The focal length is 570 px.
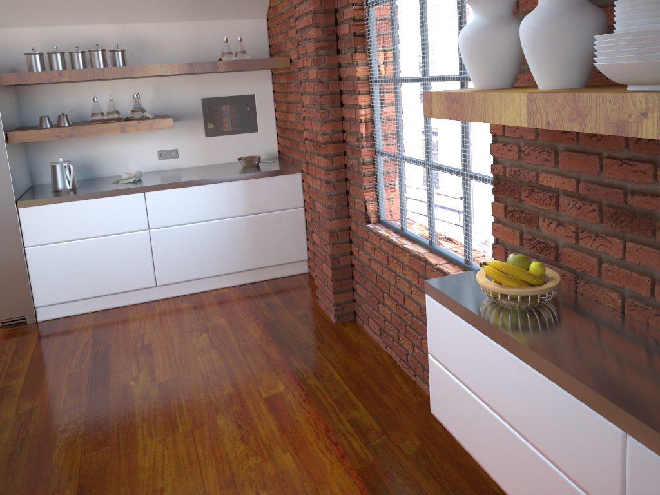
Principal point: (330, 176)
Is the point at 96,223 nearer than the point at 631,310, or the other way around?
the point at 631,310

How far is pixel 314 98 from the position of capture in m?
3.44

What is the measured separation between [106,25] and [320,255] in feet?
8.27

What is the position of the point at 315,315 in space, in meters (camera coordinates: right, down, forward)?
(-0.10, 0.92, 3.74)

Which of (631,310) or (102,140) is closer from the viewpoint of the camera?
(631,310)

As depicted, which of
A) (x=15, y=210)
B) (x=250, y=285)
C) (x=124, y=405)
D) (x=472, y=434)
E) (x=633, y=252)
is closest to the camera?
(x=633, y=252)

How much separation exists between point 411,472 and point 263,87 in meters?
3.45

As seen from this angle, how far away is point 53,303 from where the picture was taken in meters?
3.95

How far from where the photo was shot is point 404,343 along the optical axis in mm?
2957

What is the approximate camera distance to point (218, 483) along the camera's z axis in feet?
7.33

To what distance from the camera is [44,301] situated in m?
3.93

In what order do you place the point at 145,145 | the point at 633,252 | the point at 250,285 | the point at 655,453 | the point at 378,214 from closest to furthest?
the point at 655,453, the point at 633,252, the point at 378,214, the point at 250,285, the point at 145,145

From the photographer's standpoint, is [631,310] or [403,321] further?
[403,321]

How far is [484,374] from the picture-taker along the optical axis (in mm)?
1580

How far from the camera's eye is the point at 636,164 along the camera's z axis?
4.65 ft

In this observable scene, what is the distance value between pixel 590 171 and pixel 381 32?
179cm

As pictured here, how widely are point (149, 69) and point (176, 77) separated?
698mm

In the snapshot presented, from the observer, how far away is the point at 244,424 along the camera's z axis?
8.55ft

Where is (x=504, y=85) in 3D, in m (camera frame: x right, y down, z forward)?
(0.48, -0.25, 1.57)

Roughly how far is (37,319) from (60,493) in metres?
1.99

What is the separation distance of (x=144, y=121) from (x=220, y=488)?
259cm

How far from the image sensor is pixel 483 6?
5.06 ft

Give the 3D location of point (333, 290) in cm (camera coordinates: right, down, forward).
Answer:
(2, 71, 355)
